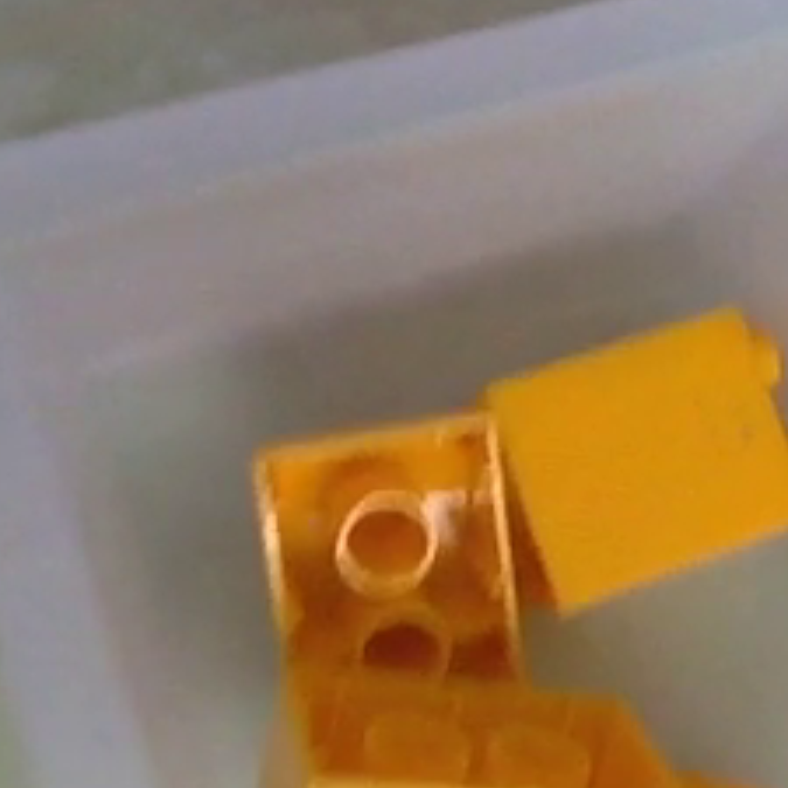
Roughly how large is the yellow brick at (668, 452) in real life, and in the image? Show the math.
True size ≈ 3.9 cm
Edge pixels: (515, 504), (774, 417)
Apparent size = √((774 - 515)² + (504 - 417)²) = 273 px
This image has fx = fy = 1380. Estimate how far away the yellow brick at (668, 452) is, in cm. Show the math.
Distance = focal length × true size / apparent size = 1380 × 3.9 / 273 = 19.7 cm
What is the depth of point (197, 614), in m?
0.20
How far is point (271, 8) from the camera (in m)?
0.22
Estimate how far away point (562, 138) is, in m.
0.16
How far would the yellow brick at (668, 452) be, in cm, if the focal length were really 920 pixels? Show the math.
Distance = focal length × true size / apparent size = 920 × 3.9 / 273 = 13.1 cm
